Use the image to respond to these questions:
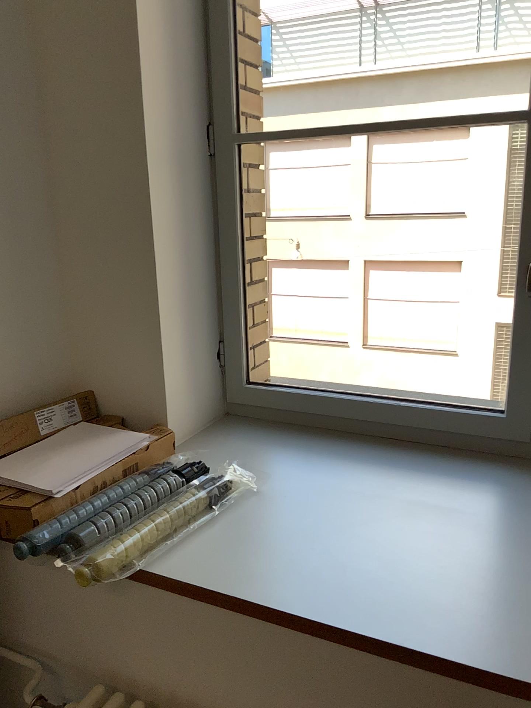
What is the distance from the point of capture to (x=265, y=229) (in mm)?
2988

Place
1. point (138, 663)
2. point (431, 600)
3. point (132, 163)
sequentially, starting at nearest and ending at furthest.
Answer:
point (431, 600)
point (138, 663)
point (132, 163)

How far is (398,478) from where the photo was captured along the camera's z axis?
137cm

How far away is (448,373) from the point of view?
2.02 meters

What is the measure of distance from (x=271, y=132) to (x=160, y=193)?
32 cm

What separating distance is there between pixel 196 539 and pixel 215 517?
86mm

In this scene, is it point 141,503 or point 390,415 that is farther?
point 390,415

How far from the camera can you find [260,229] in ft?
6.23

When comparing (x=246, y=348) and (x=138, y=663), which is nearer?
(x=138, y=663)

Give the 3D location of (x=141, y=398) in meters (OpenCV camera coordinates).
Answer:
(-0.33, 0.14, 1.56)

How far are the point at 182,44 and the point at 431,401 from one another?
1.12 m

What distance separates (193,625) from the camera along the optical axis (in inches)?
41.1

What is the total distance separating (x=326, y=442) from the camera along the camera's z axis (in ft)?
5.21

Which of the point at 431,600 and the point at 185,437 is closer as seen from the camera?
the point at 431,600

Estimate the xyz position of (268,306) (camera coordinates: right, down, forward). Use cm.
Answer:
(1, -14, 206)

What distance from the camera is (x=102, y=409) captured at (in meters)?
1.62

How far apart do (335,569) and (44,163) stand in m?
1.18

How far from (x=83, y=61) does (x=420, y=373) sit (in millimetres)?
1447

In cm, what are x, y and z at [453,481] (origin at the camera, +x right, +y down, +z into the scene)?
(44, 31, 136)

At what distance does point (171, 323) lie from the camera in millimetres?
1543

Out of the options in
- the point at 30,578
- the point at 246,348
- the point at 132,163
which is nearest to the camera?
the point at 30,578

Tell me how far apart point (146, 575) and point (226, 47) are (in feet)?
4.23

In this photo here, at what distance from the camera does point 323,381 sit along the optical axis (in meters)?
2.09
